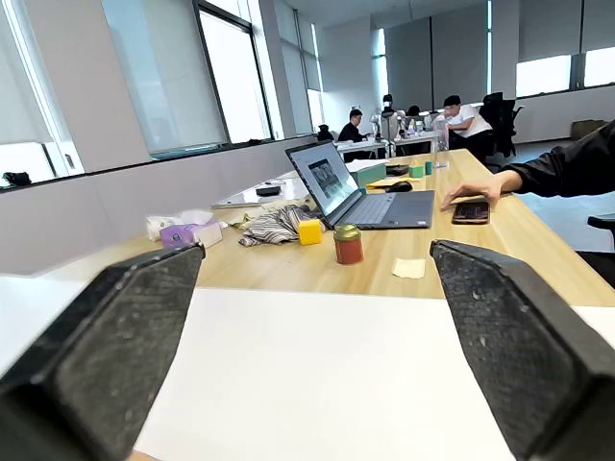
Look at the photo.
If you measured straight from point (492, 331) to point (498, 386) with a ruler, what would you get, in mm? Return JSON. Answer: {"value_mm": 12}
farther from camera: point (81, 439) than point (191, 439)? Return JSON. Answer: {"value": false}
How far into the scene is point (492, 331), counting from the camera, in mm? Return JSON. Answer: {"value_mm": 68}
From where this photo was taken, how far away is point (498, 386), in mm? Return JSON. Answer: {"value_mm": 67}
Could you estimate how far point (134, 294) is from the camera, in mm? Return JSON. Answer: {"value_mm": 65}
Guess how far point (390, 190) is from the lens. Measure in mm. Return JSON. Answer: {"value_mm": 973}
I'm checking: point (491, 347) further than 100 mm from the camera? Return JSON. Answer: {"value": false}
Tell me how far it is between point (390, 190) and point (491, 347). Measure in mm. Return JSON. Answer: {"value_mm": 948}
